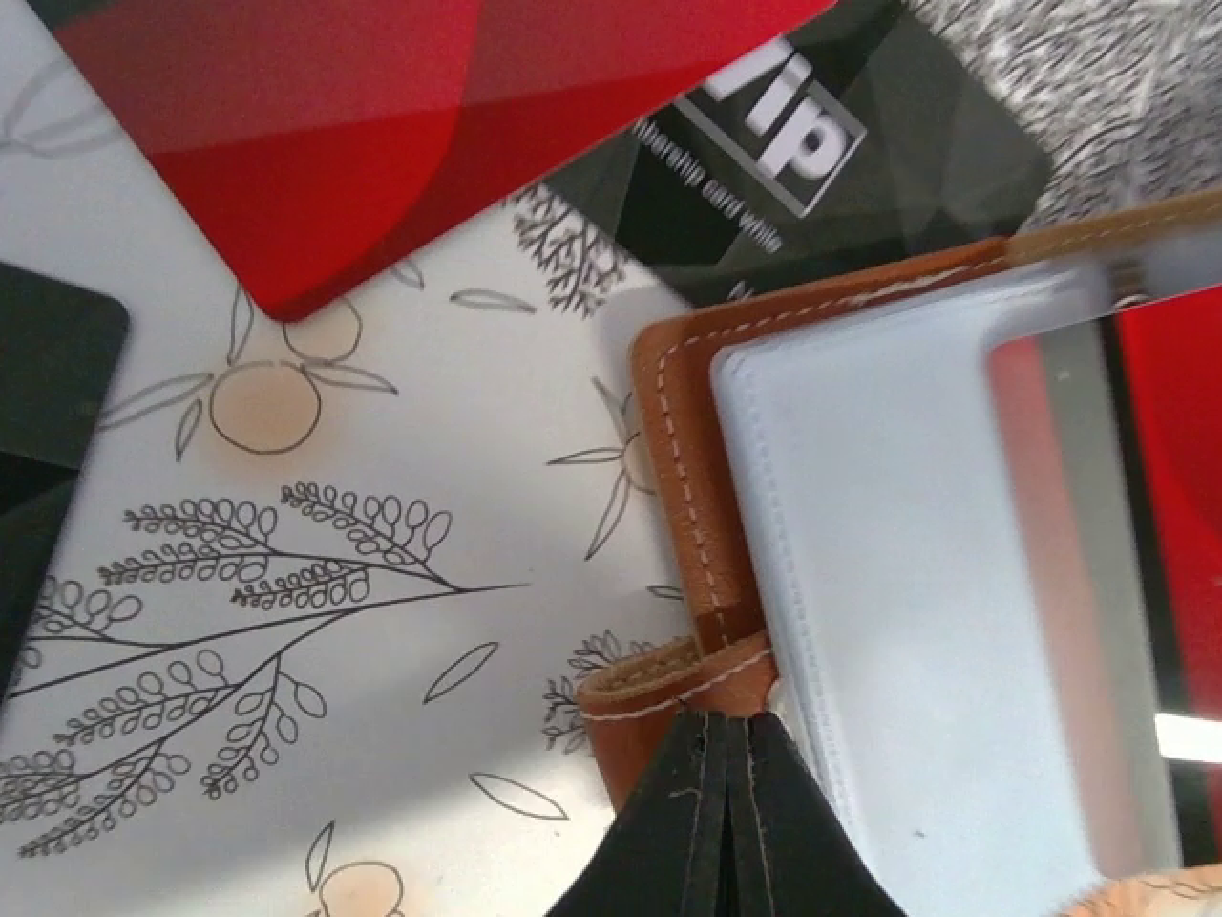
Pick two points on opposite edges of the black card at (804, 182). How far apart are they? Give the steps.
Actual size: about 3.1 cm
Edges: (735, 62), (854, 268)
Size in the image = sqrt((854 - 735)^2 + (268 - 62)^2) = 238 px
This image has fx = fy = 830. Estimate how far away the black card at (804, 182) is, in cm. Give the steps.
Depth = focal length * actual size / size in the image = 830 * 3.1 / 238 = 10.8 cm
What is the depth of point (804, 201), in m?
0.112
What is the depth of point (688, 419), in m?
0.106
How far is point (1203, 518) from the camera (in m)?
0.109
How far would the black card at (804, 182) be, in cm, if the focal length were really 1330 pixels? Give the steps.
Depth = focal length * actual size / size in the image = 1330 * 3.1 / 238 = 17.3 cm
